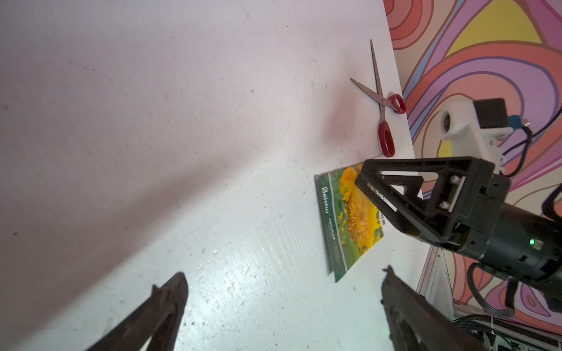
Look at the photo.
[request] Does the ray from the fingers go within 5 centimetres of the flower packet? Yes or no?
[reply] no
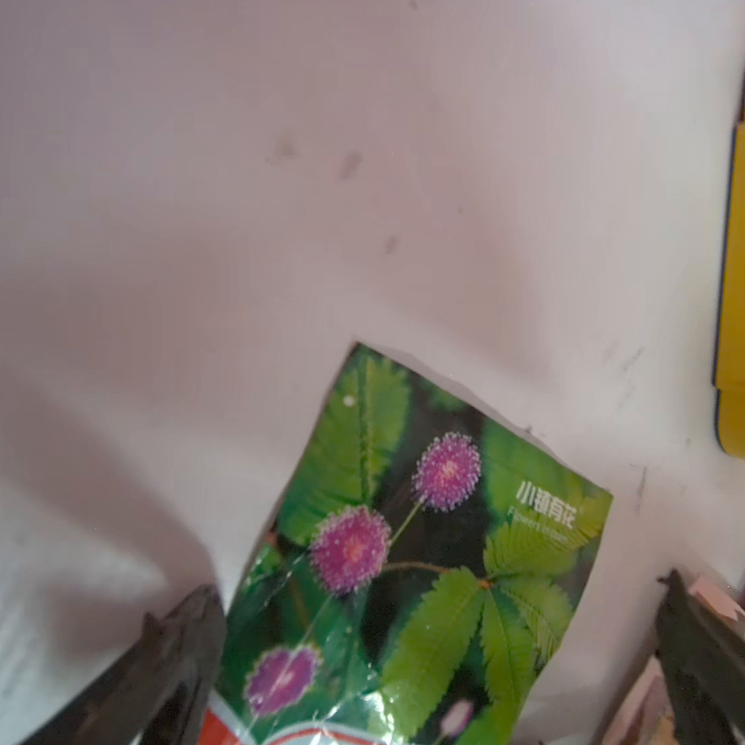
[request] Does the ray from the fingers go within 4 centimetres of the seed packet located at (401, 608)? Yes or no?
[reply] yes
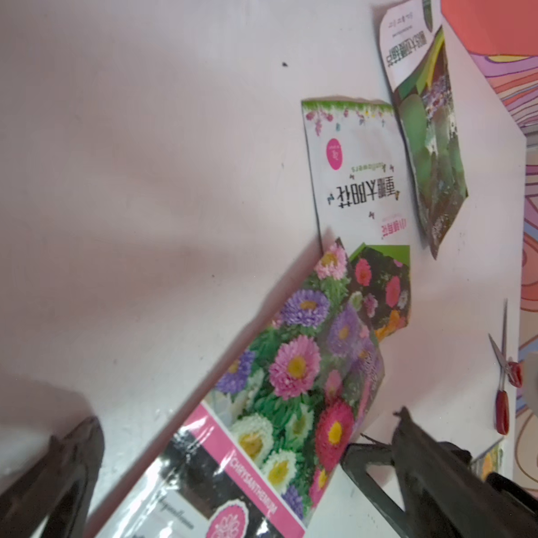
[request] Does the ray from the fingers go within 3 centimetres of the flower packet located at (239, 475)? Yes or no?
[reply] no
